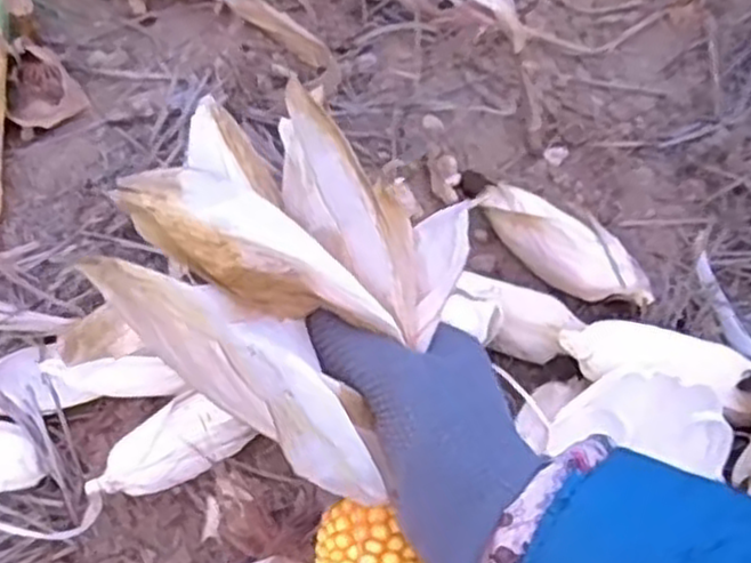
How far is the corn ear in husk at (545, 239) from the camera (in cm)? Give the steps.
Edges: (462, 174), (652, 301)
Physical size ~ 24.2 cm
Size in pixels = sqrt((652 - 462)**2 + (301 - 174)**2) = 229 px
Focal length ~ 860 px
Distance = focal length * physical size / size in pixels = 860 * 24.2 / 229 = 90.9 cm
